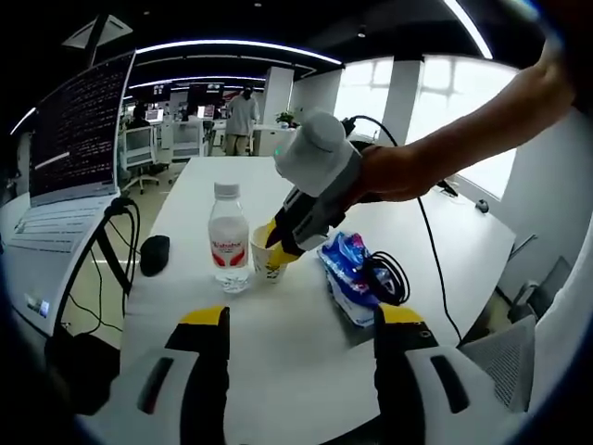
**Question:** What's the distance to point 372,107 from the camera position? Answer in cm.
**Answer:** 321.5 centimetres.

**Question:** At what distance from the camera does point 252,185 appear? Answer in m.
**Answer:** Around 0.676 metres.

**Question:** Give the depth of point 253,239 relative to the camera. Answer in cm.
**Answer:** 29.2 centimetres.

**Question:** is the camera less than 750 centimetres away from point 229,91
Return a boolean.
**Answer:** true

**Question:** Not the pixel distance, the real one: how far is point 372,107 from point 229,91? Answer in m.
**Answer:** 4.366 metres

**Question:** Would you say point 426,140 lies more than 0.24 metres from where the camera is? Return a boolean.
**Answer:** false

